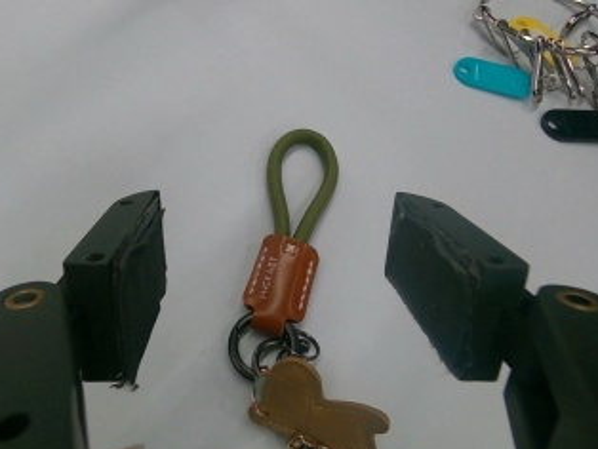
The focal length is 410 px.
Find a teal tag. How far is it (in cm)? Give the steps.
Pixel: (496, 78)
Opposite edges: (454, 67), (529, 87)
Size in pixels = sqrt((529 - 454)**2 + (87 - 67)**2) = 78 px
Real size ~ 4.5 cm
Depth = focal length * real size / size in pixels = 410 * 4.5 / 78 = 23.7 cm
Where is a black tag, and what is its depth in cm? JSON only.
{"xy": [572, 126], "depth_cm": 23.0}
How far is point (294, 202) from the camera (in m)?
0.199
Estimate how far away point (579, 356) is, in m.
0.059
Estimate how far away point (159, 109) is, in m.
0.214
